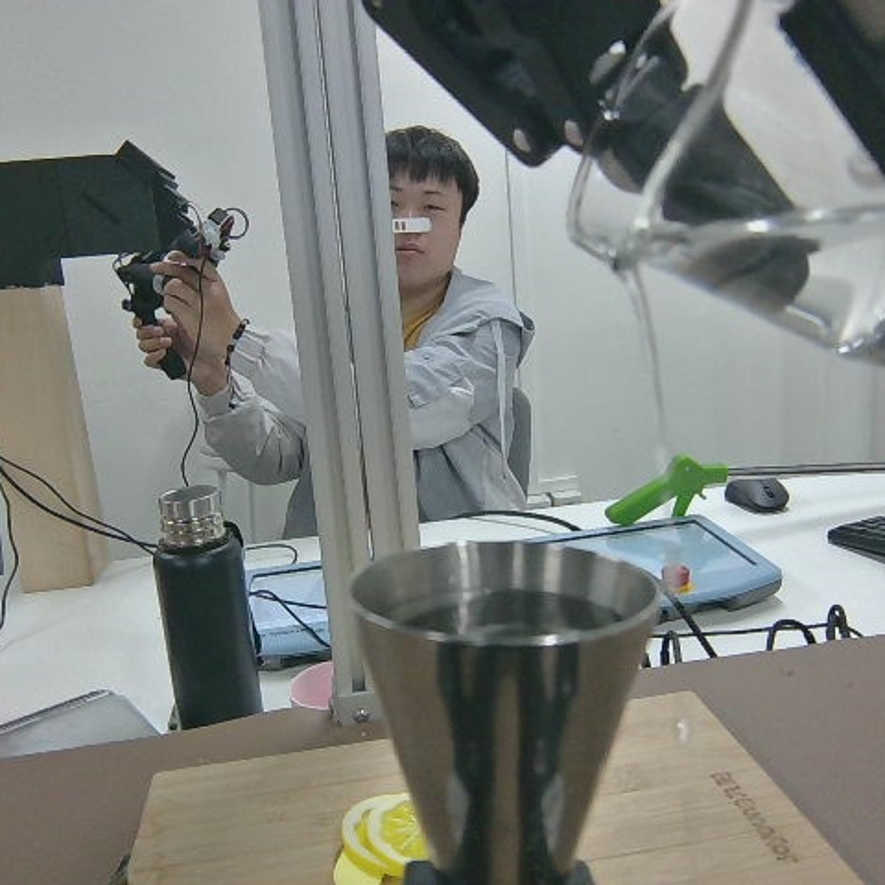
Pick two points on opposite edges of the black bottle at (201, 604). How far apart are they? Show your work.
Actual span ~ 6.7 cm
Opposite edges: (160, 611), (246, 598)
Span in the image = sqrt((246 - 160)**2 + (611 - 598)**2) = 87 px
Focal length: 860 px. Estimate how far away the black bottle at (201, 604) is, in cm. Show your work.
Depth = focal length * actual span / span in the image = 860 * 6.7 / 87 = 66.2 cm
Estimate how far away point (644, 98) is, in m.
0.190
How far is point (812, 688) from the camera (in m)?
0.555
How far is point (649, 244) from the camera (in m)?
0.185
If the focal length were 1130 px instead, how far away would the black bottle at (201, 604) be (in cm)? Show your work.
Depth = focal length * actual span / span in the image = 1130 * 6.7 / 87 = 87.0 cm
